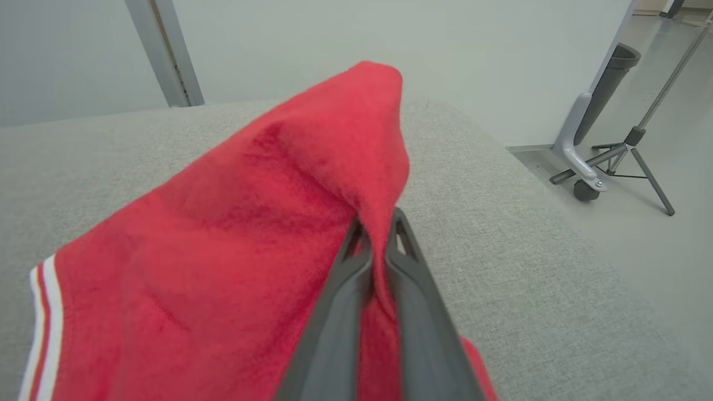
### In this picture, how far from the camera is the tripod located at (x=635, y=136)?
Roughly 834 mm.

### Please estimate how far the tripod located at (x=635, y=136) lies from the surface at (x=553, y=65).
Roughly 359 mm.

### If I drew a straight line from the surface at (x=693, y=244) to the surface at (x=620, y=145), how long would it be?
Roughly 338 mm.

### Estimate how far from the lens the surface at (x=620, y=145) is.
Roughly 890 mm.

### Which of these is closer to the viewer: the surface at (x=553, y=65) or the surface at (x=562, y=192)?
The surface at (x=553, y=65).

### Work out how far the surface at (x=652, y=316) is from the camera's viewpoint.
Roughly 173 mm.

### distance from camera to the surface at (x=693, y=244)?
Roughly 786 mm.

